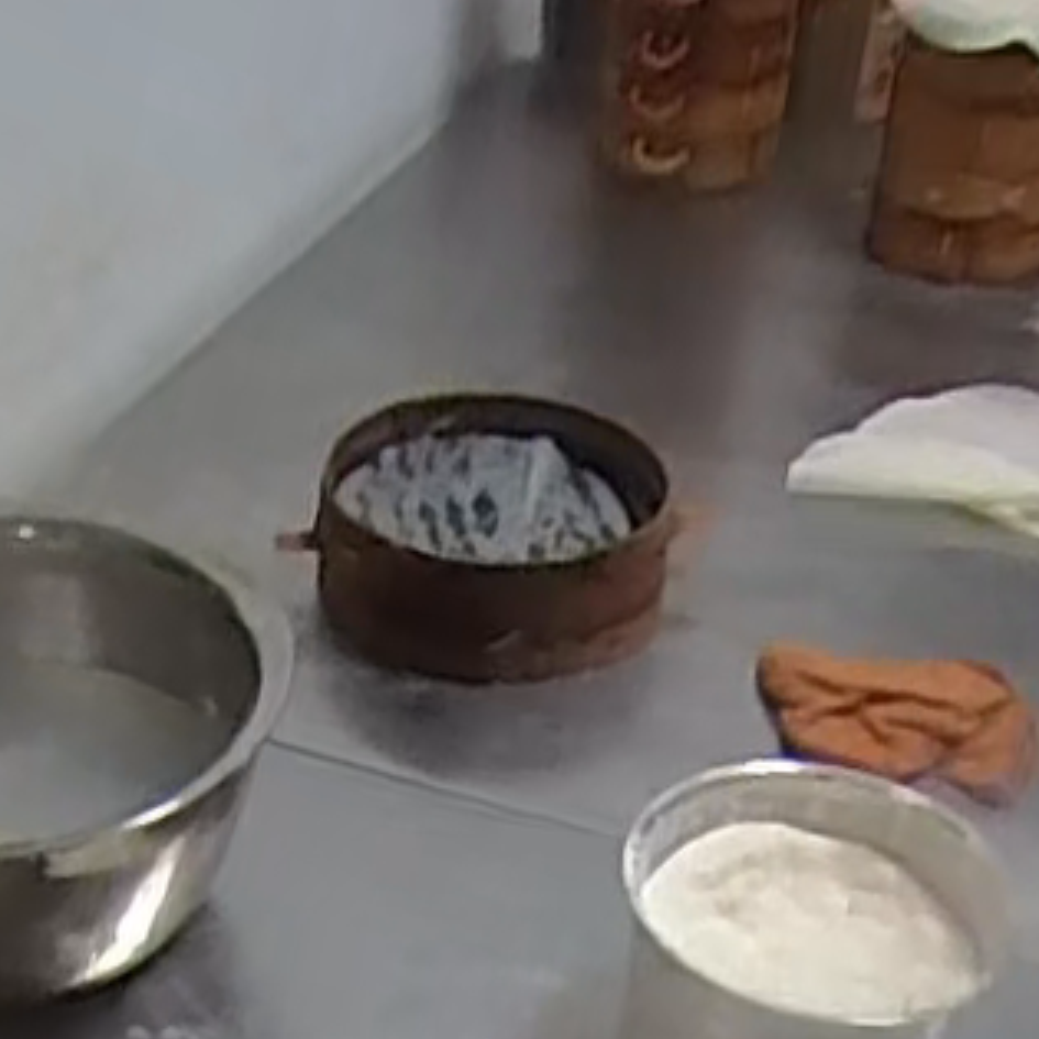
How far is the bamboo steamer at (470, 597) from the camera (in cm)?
130.8
